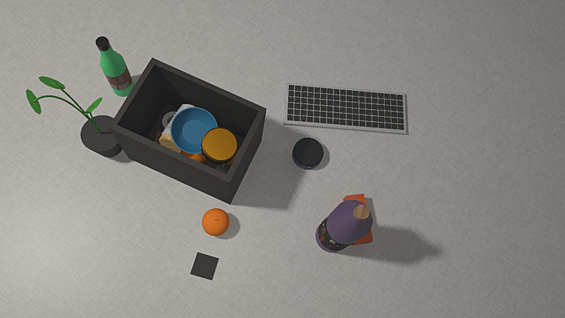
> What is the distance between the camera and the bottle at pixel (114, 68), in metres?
1.16 meters
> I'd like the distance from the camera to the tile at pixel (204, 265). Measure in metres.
1.17 meters
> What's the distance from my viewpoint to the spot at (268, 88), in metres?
1.35 meters
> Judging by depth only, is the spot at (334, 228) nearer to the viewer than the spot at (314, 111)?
yes
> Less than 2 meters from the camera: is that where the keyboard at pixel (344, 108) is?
yes
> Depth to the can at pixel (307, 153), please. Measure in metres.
1.26 meters
